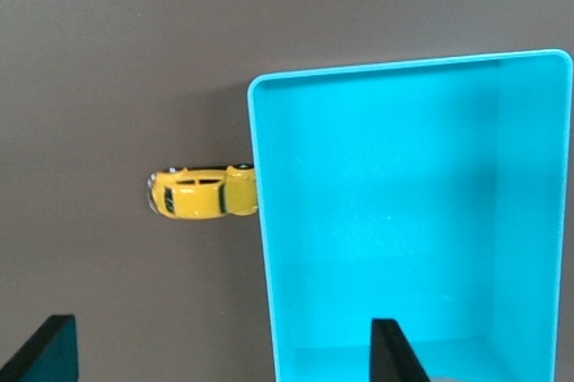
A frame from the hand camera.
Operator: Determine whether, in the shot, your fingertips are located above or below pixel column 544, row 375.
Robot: above
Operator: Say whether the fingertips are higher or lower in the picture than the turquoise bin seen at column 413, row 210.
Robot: lower
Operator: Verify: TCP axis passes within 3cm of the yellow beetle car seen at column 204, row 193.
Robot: no
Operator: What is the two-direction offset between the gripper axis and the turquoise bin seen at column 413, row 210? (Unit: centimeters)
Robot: right: 16.6cm, then down: 4.2cm
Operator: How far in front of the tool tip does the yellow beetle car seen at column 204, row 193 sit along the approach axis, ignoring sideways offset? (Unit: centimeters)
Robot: 30.3cm
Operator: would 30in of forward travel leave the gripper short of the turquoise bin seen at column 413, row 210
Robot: no
